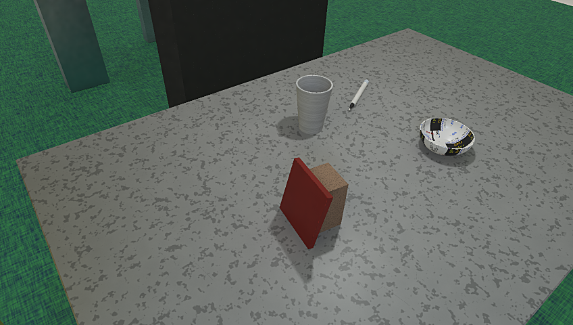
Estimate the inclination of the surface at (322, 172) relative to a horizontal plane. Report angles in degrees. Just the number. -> 0
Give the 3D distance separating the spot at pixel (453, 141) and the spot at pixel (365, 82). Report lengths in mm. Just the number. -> 257
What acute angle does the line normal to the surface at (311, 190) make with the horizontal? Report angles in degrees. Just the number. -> 13
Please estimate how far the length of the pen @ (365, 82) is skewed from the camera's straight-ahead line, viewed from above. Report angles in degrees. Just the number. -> 23
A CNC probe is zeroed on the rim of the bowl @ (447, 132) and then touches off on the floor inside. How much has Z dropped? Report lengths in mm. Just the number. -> 32
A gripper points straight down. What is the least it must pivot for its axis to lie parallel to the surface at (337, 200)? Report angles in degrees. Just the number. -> 0
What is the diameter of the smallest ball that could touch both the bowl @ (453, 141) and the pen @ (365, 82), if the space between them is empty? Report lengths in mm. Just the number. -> 154
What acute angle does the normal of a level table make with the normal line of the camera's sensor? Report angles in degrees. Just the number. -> 49
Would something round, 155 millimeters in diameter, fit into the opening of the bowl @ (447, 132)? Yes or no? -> No.
